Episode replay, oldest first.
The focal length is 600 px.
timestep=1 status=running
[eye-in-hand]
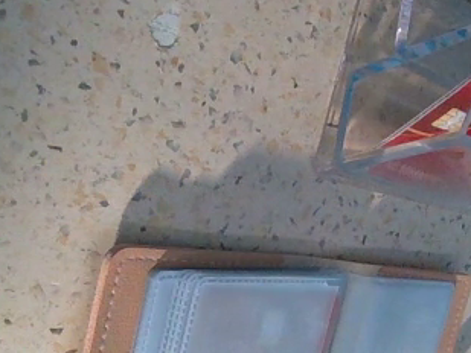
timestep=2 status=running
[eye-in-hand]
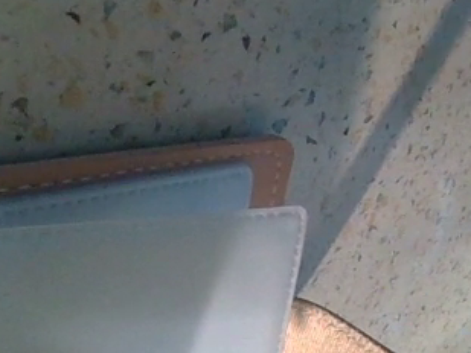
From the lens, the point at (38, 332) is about 3.4 inches away.
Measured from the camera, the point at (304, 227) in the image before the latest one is 7.2 inches away.
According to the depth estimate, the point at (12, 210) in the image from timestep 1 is 5.2 inches from the camera.
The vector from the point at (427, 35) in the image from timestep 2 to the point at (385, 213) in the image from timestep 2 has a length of 2.0 inches.
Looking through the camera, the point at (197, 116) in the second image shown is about 4.2 inches away.
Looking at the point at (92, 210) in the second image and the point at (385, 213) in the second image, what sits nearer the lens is the point at (92, 210) in the second image.
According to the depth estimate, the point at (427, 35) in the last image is 5.8 inches from the camera.
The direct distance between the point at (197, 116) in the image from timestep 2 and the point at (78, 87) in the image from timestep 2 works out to 0.9 inches.
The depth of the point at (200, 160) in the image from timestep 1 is 6.2 inches.
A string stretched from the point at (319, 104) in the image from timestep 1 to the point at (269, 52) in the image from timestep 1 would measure 1.0 inches.
